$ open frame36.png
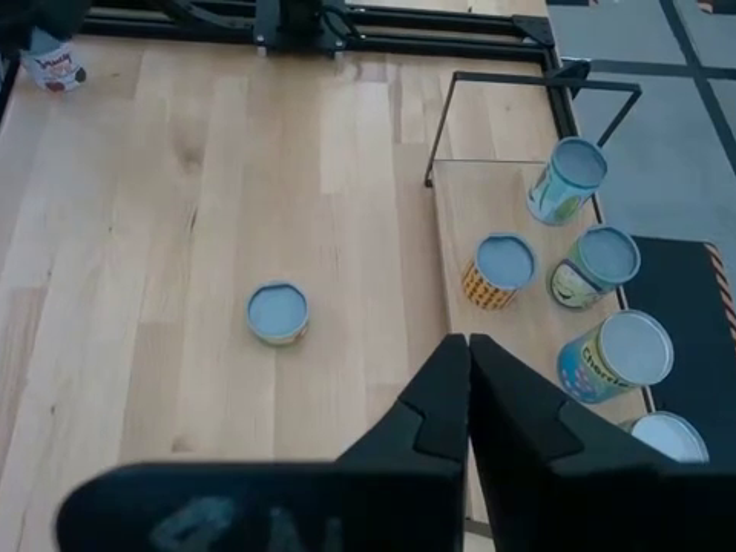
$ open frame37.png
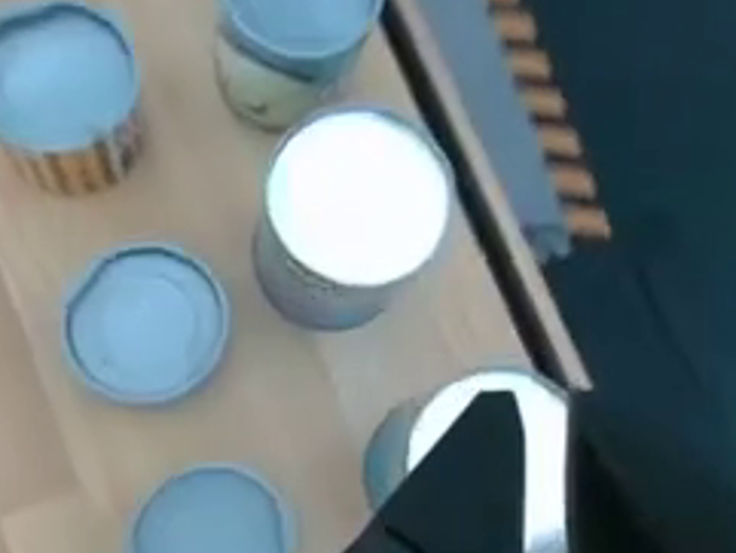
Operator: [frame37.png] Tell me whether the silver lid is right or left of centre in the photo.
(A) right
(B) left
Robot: B
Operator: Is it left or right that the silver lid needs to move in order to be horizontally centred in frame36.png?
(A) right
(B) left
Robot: B
